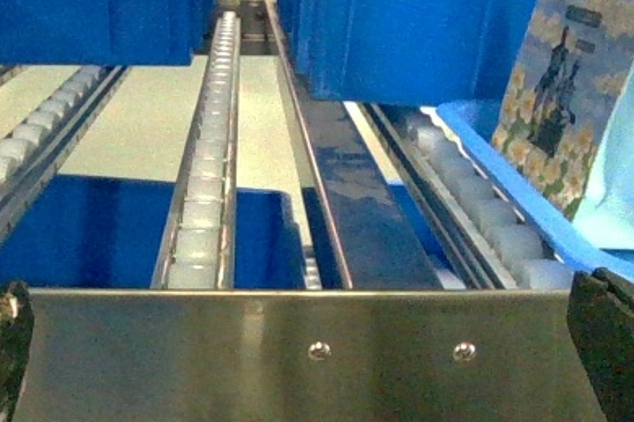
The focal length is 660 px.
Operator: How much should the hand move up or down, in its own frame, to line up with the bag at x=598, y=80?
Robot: It's 6.5 centimetres down.
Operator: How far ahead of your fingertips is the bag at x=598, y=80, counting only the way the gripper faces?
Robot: Still 21.9 centimetres.
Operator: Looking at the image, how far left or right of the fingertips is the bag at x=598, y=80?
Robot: Looks like 16.4 centimetres right.
